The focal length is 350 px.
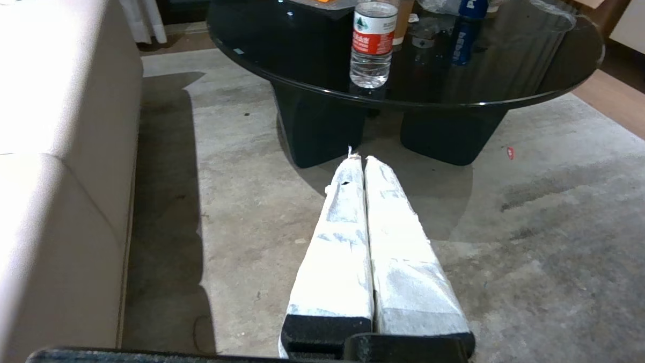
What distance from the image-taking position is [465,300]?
2.509ft

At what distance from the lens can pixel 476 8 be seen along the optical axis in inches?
31.23

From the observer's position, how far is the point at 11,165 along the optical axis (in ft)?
1.507

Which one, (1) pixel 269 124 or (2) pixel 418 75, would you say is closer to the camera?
(2) pixel 418 75

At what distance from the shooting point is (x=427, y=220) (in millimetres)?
924

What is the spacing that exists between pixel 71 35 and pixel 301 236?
2.154 ft

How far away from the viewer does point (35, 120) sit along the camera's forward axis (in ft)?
1.734

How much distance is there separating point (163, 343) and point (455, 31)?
899mm

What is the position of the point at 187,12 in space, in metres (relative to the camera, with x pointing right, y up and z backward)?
(-0.687, 0.856, -1.786)

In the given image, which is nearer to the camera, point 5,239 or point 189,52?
point 5,239

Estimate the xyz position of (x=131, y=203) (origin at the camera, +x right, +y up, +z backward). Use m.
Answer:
(-0.409, -0.047, -0.752)

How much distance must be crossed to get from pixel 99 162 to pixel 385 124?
0.870 metres

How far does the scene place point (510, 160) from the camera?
1106mm

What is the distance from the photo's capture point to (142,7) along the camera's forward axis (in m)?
1.506

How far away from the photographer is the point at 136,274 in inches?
31.50

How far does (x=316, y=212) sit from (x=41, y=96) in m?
0.615

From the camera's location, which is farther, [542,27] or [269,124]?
[269,124]
